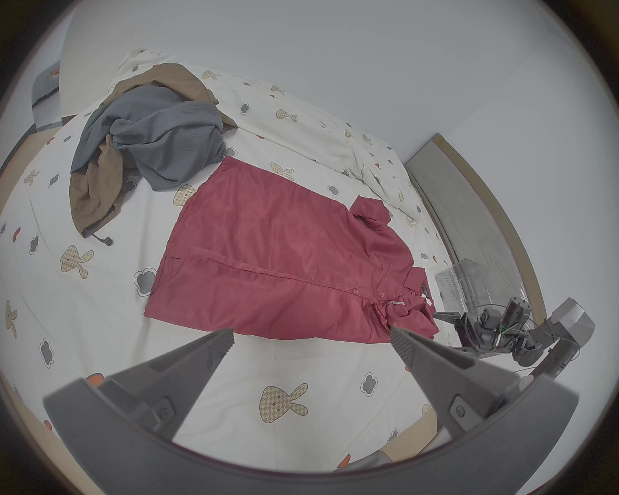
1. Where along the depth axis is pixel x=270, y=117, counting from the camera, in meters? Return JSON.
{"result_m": 0.485}
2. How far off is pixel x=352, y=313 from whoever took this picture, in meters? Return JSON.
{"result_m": 0.302}
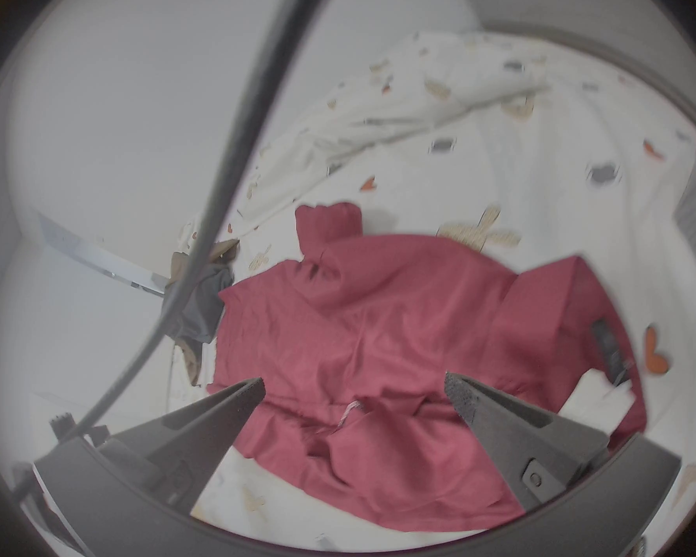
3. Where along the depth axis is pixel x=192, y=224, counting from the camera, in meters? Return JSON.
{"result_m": 0.997}
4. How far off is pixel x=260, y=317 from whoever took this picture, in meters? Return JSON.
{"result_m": 0.353}
